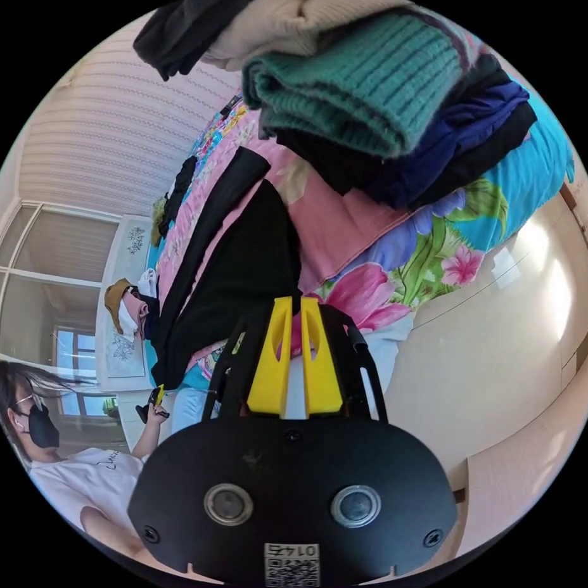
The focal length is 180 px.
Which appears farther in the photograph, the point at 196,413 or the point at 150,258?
the point at 150,258

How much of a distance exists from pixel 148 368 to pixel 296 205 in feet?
4.802

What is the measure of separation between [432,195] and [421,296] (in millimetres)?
115

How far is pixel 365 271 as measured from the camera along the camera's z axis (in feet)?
0.566

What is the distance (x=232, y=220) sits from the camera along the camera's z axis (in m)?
0.315

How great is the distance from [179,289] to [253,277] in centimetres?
39.3

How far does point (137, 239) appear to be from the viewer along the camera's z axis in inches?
52.89

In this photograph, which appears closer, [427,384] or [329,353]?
[329,353]

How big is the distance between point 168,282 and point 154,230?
84.4 centimetres

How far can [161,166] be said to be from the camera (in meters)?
1.151

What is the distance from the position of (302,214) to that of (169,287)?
27.51 inches

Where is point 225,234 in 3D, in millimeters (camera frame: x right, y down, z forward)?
(-129, -113, 309)

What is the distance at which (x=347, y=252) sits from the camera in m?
0.180

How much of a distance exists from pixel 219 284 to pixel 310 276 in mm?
188

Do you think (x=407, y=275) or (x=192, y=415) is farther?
(x=192, y=415)

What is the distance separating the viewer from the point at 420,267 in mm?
159

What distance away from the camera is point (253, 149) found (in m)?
0.335

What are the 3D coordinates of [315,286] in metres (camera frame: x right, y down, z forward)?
(0.025, -0.009, 0.212)

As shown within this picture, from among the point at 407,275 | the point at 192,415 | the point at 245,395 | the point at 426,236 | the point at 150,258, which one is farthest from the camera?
the point at 150,258

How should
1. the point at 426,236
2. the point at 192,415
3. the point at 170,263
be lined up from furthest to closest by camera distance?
the point at 170,263 → the point at 192,415 → the point at 426,236

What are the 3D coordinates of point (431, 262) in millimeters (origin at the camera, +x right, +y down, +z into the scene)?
(144, -33, 152)

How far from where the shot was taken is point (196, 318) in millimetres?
365

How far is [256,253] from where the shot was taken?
0.260 metres
